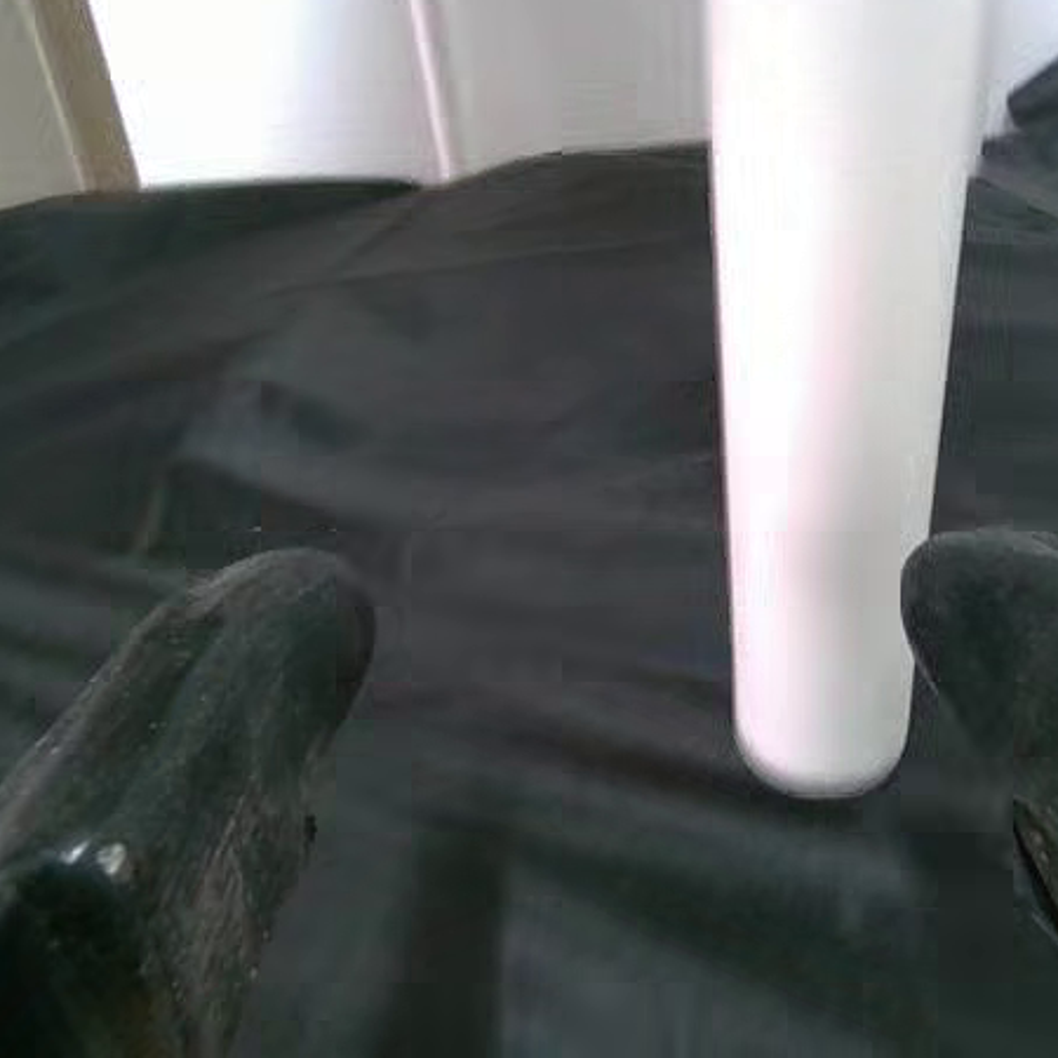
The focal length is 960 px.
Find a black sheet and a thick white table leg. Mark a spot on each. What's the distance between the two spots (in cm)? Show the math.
Black sheet: at (518, 821), depth ≈ 16.5 cm
Thick white table leg: at (847, 34), depth ≈ 9.8 cm
Gap across the image ≈ 11.2 cm
Depth gap = 16.5 − 9.8 = 6.7 cm
Total distance = √(gap across the image² + depth gap²) = √(11.2² + 6.7²) = 13.1 cm
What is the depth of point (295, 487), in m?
0.276
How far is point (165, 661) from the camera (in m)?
0.072
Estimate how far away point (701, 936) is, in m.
0.145
